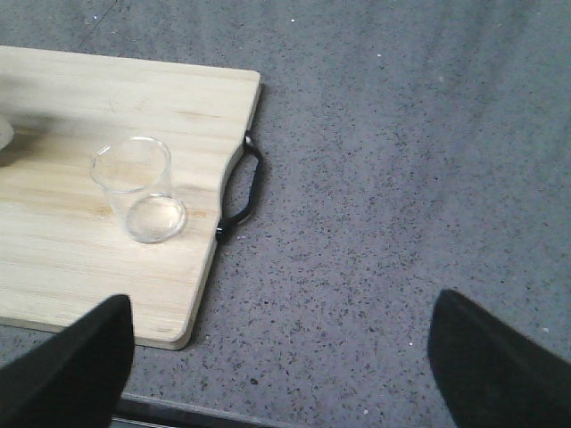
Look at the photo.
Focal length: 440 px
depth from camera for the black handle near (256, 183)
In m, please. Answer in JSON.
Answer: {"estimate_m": 0.351}
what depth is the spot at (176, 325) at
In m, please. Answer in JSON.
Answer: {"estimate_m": 0.264}
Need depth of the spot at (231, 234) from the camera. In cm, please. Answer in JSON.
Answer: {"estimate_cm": 33.0}
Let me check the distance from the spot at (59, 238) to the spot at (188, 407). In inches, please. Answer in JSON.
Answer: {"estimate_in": 5.8}
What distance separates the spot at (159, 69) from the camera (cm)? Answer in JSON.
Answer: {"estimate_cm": 42.8}
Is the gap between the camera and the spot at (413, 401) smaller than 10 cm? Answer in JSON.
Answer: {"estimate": false}
